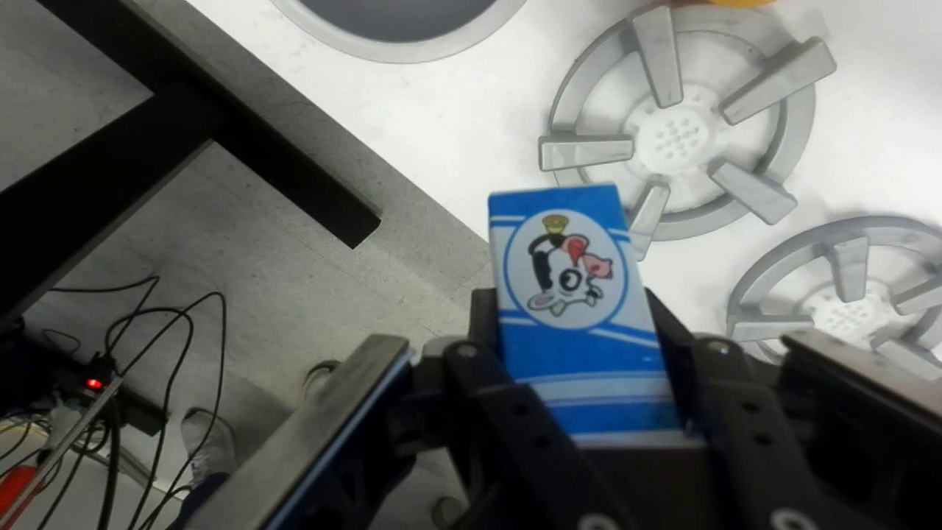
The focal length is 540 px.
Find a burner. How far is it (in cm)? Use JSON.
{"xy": [667, 85], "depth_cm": 25.9}
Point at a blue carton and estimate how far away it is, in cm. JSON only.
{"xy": [582, 306], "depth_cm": 13.9}
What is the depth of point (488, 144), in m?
0.306
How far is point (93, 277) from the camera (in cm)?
107.8
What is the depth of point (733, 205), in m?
0.303
